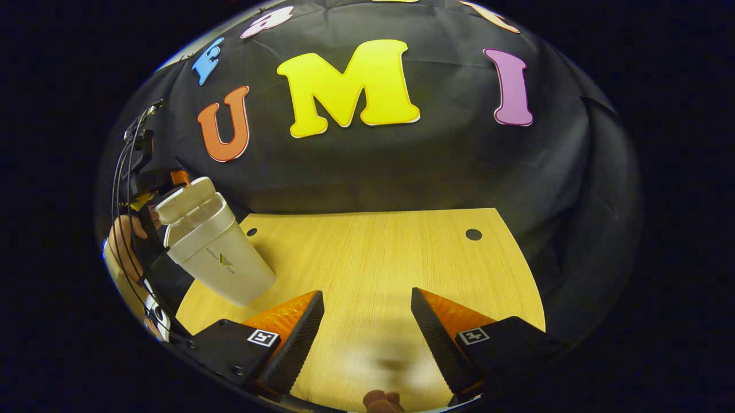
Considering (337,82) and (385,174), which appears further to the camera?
(385,174)

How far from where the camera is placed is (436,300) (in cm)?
11.5

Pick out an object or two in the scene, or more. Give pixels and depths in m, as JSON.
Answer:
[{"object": "desktop garbage bin", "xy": [221, 261], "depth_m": 0.311}]

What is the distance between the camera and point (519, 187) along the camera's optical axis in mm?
487

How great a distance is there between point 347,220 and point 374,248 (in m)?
0.184

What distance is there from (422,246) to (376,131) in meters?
0.386

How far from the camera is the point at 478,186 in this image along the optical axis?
0.533 metres

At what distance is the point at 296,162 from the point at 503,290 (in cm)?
72.3

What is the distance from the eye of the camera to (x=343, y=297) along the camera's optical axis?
0.405 m

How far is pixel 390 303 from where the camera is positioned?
1.238 feet

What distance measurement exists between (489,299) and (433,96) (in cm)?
58.0

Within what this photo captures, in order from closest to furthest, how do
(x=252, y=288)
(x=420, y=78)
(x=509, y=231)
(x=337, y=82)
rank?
(x=420, y=78) → (x=337, y=82) → (x=252, y=288) → (x=509, y=231)

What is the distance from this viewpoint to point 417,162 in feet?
1.632

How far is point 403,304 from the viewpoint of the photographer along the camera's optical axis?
36.8 cm

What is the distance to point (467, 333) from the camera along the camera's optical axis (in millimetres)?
64

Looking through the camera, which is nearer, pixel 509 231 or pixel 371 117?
pixel 371 117

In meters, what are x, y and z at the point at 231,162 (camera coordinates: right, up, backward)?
(-0.541, 0.229, -0.545)

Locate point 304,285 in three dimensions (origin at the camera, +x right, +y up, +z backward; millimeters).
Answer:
(-176, -223, -443)
